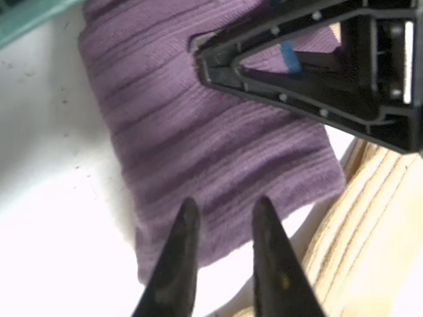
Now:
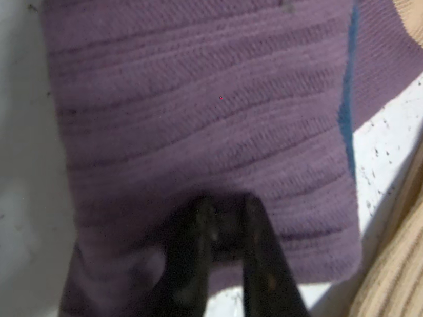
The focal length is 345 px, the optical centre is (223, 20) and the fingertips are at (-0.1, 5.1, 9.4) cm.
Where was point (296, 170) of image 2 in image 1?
[266, 112]
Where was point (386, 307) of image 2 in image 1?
[334, 244]
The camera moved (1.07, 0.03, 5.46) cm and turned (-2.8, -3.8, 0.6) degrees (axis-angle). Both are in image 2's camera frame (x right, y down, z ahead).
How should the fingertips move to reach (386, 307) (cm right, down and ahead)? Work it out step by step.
Match in image 1: (334, 244)
Lens distortion: small
Corrected for the turn = (334, 244) rotated by (2.8, 3.8, -0.6) degrees = (358, 224)
Parallax in y = 224 − 307 = -83 px
Pixels from centre = 224 − 20 = 204 px
Depth = (focal length × move down − pixels from centre × move ahead) / parallax = (345 × 0.03 − 204 × 5.46) / (-83) = (10.35 − 1113.84) / (-83) = -1103.49 / (-83) = 13.3 cm
Right of the camera ≈ 6.3 cm
Down from the camera ≈ 10.4 cm
Offset = (right, down, depth) − fingertips = (6.3, 10.4, 13.3) − (-0.1, 5.1, 9.4) = (6.4, 5.3, 3.9) cm
Is that point where the fingertips would close? no
